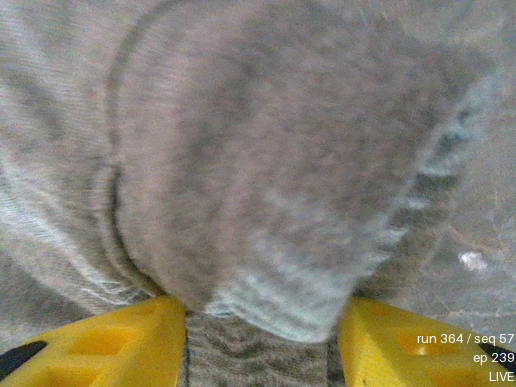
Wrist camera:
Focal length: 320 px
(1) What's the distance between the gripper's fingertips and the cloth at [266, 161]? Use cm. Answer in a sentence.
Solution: Measured from the fingertips, the cloth at [266, 161] is 4.5 centimetres away.
